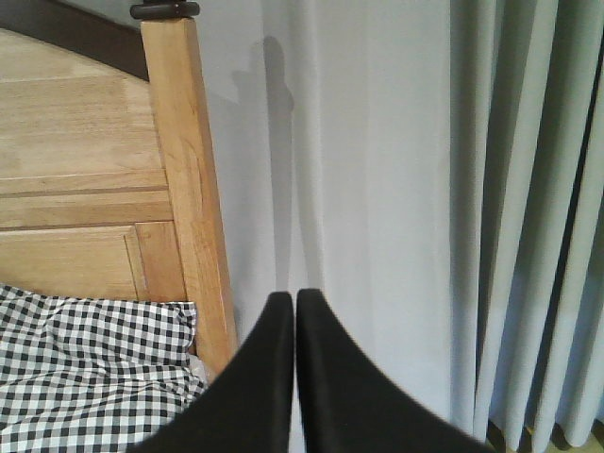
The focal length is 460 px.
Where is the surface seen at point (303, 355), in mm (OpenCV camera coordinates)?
(2, 32, 99)

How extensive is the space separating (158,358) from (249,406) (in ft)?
2.403

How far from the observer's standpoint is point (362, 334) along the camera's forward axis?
0.871 m

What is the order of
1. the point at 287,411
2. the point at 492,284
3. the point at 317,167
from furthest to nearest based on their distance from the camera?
1. the point at 492,284
2. the point at 317,167
3. the point at 287,411

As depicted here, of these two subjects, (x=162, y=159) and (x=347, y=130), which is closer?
(x=162, y=159)

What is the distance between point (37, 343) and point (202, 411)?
2.493ft

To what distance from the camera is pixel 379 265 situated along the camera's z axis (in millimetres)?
846

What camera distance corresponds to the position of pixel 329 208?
77.9 cm

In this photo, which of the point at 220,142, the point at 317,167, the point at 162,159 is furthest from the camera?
the point at 220,142

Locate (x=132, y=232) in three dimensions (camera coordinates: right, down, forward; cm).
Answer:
(-25.3, 4.2, 74.4)

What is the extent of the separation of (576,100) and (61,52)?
83.3cm

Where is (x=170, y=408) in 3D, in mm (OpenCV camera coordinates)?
(-164, 272, 635)

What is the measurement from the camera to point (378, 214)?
0.825 m

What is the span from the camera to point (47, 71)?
66.5cm

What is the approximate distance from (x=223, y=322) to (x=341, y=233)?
0.249 meters

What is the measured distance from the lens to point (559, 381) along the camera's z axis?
1.021 metres

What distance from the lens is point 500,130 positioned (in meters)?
0.879

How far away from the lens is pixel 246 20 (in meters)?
0.746

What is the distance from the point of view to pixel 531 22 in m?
0.781

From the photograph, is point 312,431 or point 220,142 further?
point 220,142

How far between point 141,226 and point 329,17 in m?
0.438

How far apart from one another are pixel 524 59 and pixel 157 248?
27.16 inches

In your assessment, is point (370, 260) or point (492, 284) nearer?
point (370, 260)
